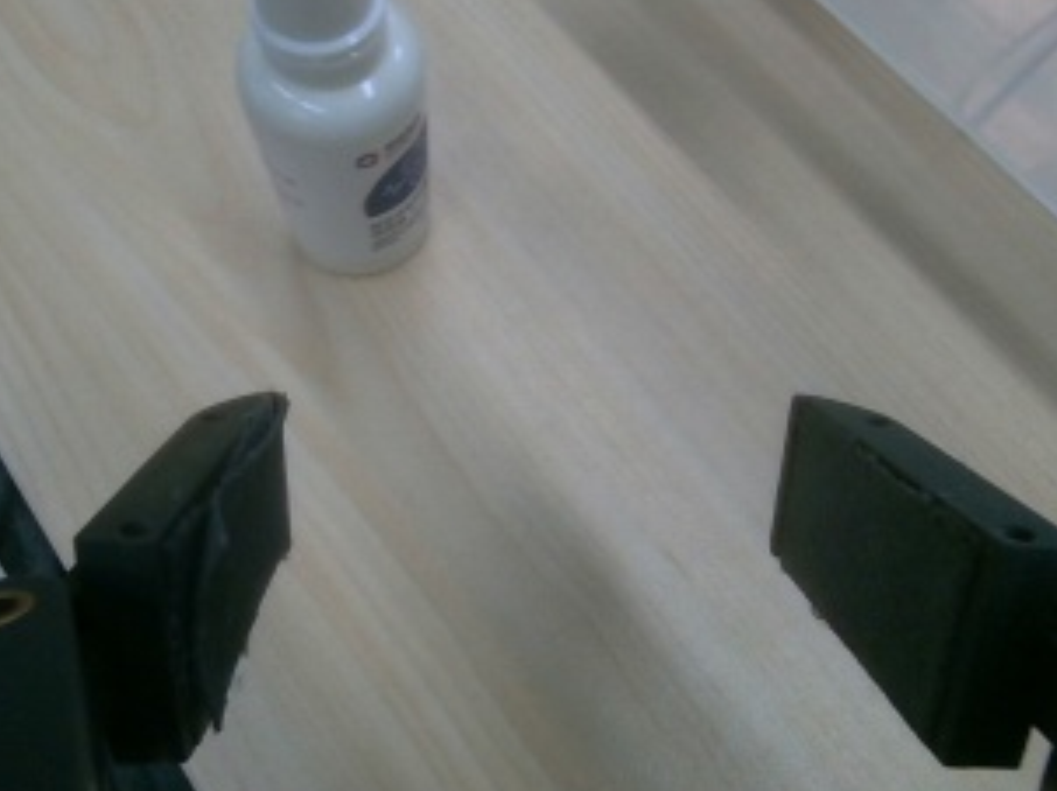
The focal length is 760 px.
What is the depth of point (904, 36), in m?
0.19
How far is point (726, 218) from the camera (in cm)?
17.1
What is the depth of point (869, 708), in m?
0.14
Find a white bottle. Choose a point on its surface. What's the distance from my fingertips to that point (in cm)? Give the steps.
Where the fingertips would meet: at (520, 432), depth ≈ 11.2 cm
White bottle: at (330, 47), depth ≈ 11.0 cm
Forward = object depth - fingertip depth = 11.0 - 11.2 = -0.2 cm
Right of the fingertips ≈ -2.8 cm
Down from the fingertips ≈ -5.6 cm
Distance = √(forward² + right² + down²) = √((-0.2)² + (-2.8)² + (-5.6)²) = 6.3 cm
